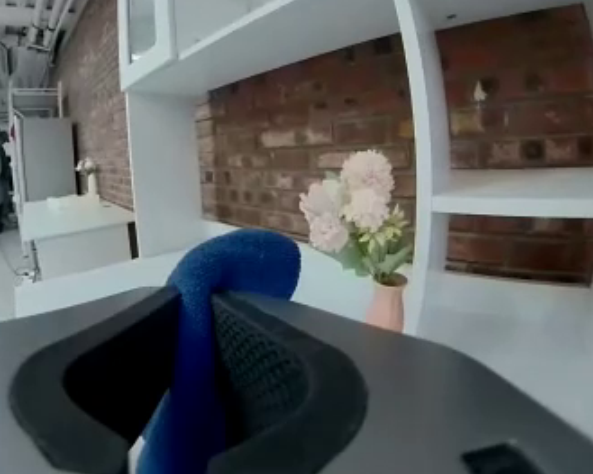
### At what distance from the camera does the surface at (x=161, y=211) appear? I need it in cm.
roughly 75.6 cm

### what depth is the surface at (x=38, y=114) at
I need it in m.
roughly 1.936 m

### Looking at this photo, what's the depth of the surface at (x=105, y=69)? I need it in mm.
roughly 1264 mm

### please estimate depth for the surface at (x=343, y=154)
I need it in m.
roughly 0.636 m

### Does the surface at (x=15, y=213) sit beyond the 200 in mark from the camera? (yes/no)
no

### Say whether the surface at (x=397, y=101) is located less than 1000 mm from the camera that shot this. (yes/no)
yes

